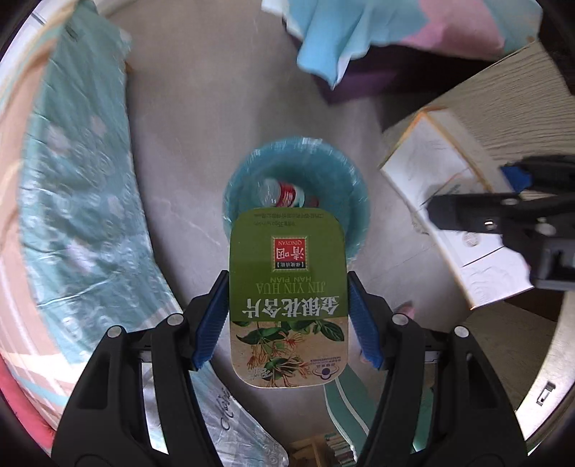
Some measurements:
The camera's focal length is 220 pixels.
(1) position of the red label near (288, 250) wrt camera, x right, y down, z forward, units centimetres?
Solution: (0.0, 1.1, 10.2)
